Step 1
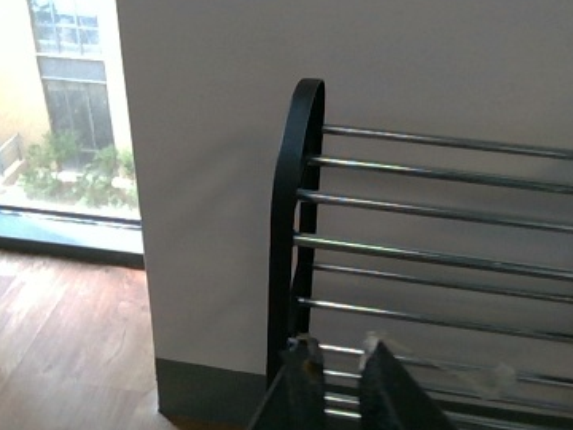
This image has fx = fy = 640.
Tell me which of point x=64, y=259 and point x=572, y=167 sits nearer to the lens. point x=572, y=167
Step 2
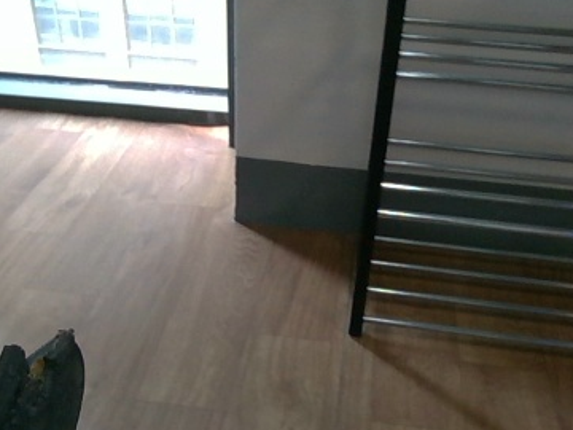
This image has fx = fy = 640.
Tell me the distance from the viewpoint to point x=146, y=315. roughly 83.0 cm
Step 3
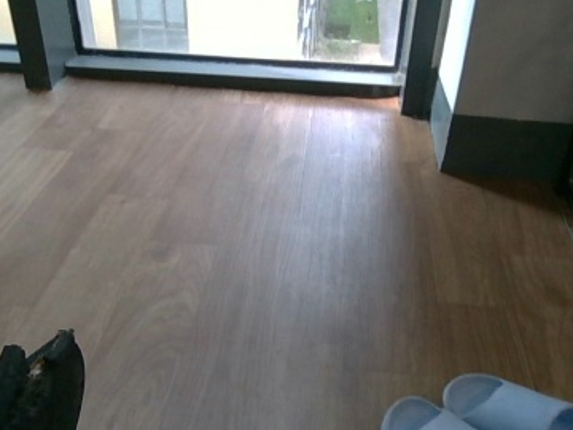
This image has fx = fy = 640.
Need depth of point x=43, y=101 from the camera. roughly 139.3 cm
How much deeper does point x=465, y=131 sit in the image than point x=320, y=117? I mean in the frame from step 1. roughly 8.5 cm
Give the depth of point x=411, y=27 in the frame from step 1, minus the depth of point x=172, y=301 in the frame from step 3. -31.5 cm
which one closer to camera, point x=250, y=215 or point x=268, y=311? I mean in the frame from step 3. point x=268, y=311
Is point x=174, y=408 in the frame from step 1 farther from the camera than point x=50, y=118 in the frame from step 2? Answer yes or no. no
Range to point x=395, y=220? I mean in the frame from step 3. roughly 99.7 cm
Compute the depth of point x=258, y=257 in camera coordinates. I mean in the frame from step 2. roughly 91.9 cm
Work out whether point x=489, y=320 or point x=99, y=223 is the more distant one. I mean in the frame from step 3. point x=99, y=223
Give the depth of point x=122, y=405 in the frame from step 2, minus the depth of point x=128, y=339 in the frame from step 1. -29.5 cm
